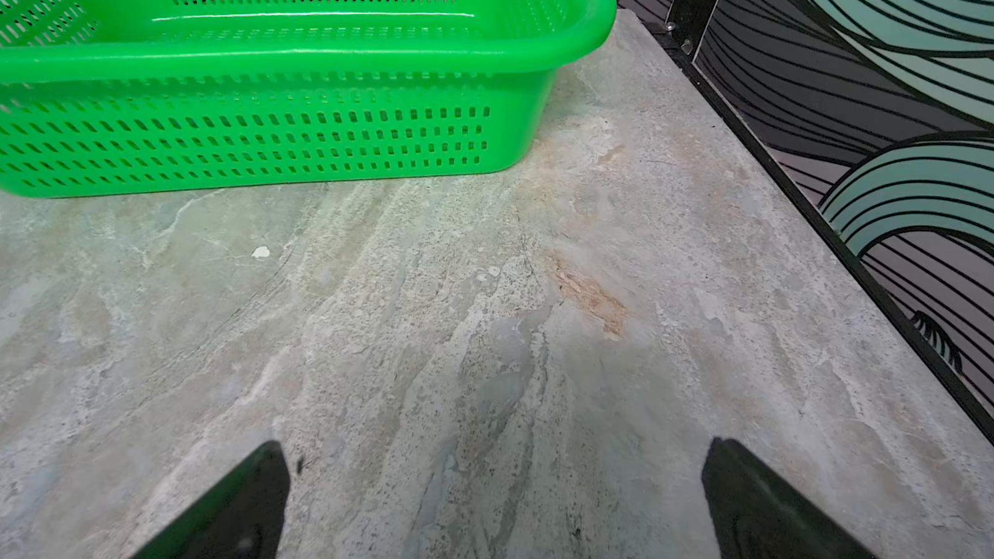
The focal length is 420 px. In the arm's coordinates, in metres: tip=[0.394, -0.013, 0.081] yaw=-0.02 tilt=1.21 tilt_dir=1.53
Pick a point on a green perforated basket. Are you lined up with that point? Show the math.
Green perforated basket: at (204, 55)
Where the gripper would land if it went straight down: (477, 529)
Gap right in the picture ≈ -0.107 m
Gap up in the picture ≈ 0.122 m
Picture right, in the arm's axes = (cos(yaw), sin(yaw)) = (cos(-0.02), sin(-0.02)) = (1.000, -0.020)
Picture up, in the arm's axes = (-sin(yaw), cos(yaw)) = (0.020, 1.000)
Move = gap right × picture right + gap up × picture up = -0.107 × (1.000, -0.020) + 0.122 × (0.020, 1.000) = (-0.105, 0.124) m
Goal = tip + move = (0.394, -0.013) + (-0.105, 0.124) = (0.289, 0.111) m
Length of the move = √((-0.105)² + 0.124²) = 0.162 m
Lined up (within 0.02 m)? 0.162 ≥ 0.02, so no
